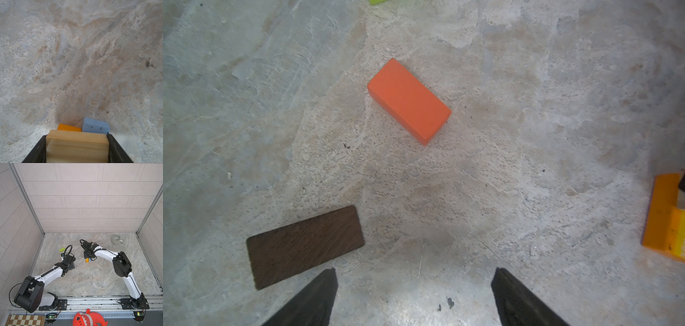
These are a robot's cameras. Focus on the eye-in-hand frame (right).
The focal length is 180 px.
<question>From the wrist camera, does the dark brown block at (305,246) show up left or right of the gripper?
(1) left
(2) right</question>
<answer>(1) left</answer>
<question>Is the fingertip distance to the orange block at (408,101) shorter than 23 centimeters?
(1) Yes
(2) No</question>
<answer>(1) Yes</answer>
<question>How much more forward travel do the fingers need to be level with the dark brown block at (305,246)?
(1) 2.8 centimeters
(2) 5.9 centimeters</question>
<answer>(1) 2.8 centimeters</answer>
